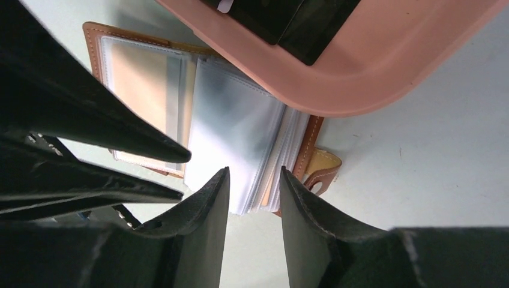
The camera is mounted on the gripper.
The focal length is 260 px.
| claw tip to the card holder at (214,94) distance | 2.0 inches |
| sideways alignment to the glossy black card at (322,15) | right: 1.3 inches |
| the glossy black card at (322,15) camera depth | 4.8 inches |
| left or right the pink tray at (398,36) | right |
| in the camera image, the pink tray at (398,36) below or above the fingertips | above |
